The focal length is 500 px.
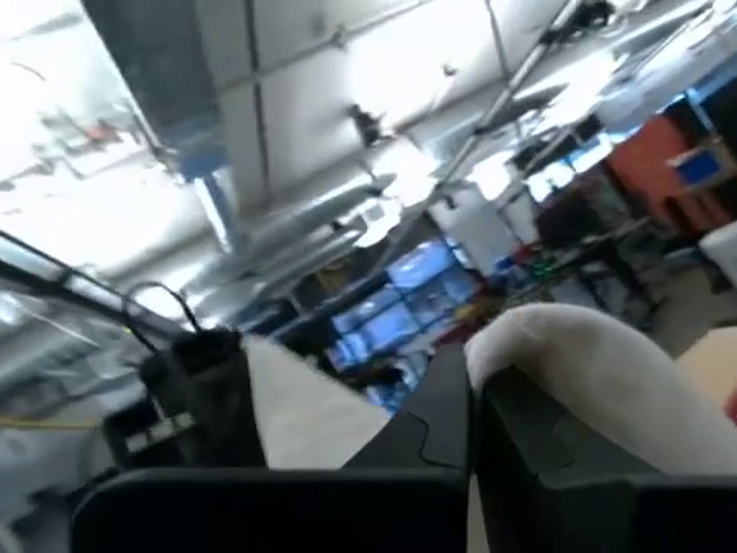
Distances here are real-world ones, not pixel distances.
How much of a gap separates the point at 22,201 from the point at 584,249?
13.724 feet

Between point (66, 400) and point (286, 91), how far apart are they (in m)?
3.748

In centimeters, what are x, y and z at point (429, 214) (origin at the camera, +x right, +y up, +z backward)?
(67.4, 67.7, -542.6)

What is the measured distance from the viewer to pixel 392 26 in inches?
129.84

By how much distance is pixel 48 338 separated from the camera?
4326mm

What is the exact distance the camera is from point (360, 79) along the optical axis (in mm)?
3661

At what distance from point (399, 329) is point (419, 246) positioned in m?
0.927

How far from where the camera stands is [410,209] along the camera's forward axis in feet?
17.672

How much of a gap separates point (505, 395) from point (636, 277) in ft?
16.309

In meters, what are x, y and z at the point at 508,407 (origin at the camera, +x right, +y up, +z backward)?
(0.021, -0.020, -0.073)

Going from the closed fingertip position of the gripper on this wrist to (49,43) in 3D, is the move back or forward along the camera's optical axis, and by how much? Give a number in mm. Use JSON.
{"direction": "forward", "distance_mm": 1956}

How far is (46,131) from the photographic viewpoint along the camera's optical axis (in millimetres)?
2442

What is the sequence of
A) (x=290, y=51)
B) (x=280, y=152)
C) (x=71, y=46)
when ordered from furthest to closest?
1. (x=280, y=152)
2. (x=290, y=51)
3. (x=71, y=46)

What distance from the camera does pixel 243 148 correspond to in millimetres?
3710

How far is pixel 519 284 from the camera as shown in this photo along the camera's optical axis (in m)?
5.086

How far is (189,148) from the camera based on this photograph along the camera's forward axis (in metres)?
2.812

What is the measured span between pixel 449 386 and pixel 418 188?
5.340 meters

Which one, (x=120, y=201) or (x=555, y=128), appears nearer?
(x=120, y=201)

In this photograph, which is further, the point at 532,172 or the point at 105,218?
the point at 532,172

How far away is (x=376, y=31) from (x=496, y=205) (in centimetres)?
248.9

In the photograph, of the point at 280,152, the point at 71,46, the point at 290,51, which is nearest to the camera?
the point at 71,46

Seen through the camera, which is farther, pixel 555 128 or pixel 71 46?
pixel 555 128

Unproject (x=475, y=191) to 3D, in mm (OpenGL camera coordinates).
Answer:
(1156, 915, -5289)

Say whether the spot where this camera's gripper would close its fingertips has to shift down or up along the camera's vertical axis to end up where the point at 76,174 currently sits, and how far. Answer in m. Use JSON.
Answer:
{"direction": "up", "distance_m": 0.550}

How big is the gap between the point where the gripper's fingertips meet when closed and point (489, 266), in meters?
5.206

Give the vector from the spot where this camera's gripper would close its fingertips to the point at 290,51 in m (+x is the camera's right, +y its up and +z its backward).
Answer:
(-0.481, 1.376, -2.964)

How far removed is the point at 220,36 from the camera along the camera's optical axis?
8.851 ft
